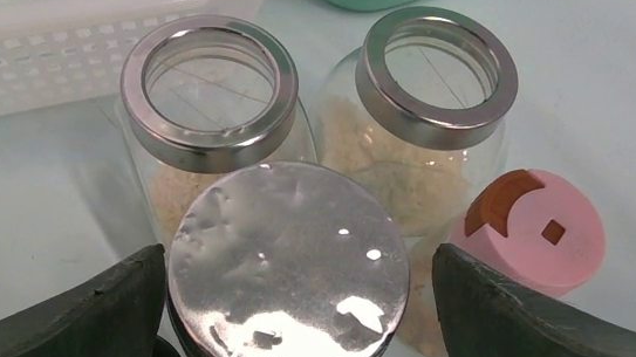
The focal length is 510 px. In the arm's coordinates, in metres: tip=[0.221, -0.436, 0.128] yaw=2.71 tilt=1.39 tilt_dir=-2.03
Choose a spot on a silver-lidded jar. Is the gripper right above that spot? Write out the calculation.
Silver-lidded jar: pixel (287, 302)
Where the gripper would land: (299, 260)
Gap right in the picture ≈ -0.006 m
Gap up in the picture ≈ -0.023 m
Picture right, in the arm's axes = (cos(yaw), sin(yaw)) = (cos(2.71), sin(2.71)) = (-0.908, 0.418)
Picture up, in the arm's axes = (-sin(yaw), cos(yaw)) = (-0.418, -0.908)
Move = gap right × picture right + gap up × picture up = -0.006 × (-0.908, 0.418) + (-0.023) × (-0.418, -0.908) = (0.015, 0.018) m
Goal = tip + move = (0.221, -0.436) + (0.015, 0.018) = (0.236, -0.418) m
Distance to move = √(0.015² + 0.018²) = 0.023 m
Lined up (within 0.02 m)? 0.023 ≥ 0.02, so no
